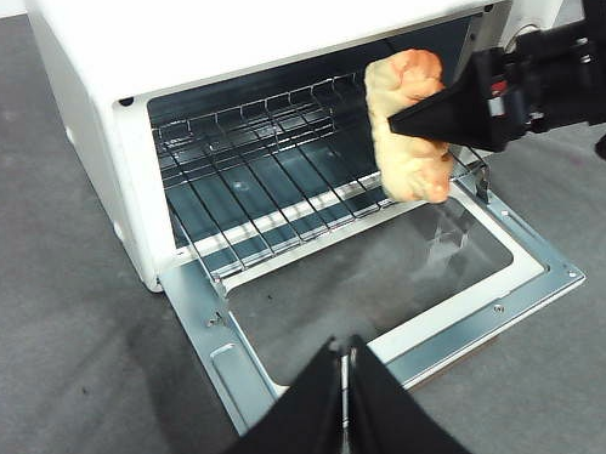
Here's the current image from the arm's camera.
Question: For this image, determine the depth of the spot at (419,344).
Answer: 38.2 cm

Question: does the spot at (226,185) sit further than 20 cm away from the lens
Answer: yes

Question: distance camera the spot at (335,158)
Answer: 52.0 cm

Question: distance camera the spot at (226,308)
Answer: 39.1 cm

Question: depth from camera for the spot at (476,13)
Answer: 41.2 cm

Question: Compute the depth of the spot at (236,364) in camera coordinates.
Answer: 36.3 cm

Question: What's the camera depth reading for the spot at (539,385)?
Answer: 40.8 cm

